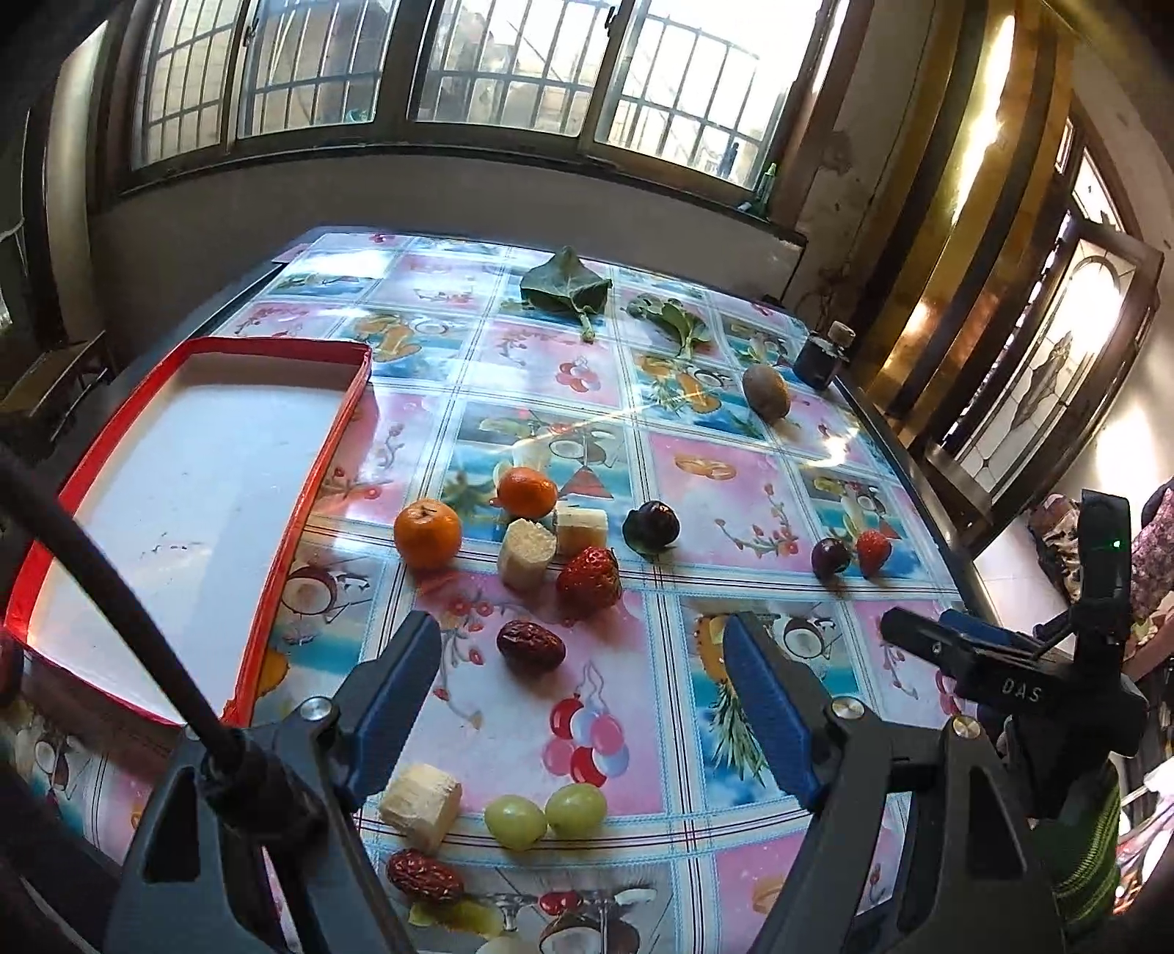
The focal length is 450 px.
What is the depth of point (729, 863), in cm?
14.6
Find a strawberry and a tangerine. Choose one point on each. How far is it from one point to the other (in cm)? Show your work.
Strawberry: at (588, 581), depth ≈ 21.8 cm
Tangerine: at (425, 531), depth ≈ 21.0 cm
Difference in the image plane ≈ 8.3 cm
Depth difference = 21.8 - 21.0 = 0.8 cm
Straight-line distance = √(difference in the image plane² + depth difference²) = √(8.3² + 0.8²) = 8.3 cm
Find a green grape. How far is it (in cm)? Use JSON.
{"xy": [515, 820], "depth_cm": 13.5}
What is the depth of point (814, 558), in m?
0.290
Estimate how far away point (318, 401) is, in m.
0.288
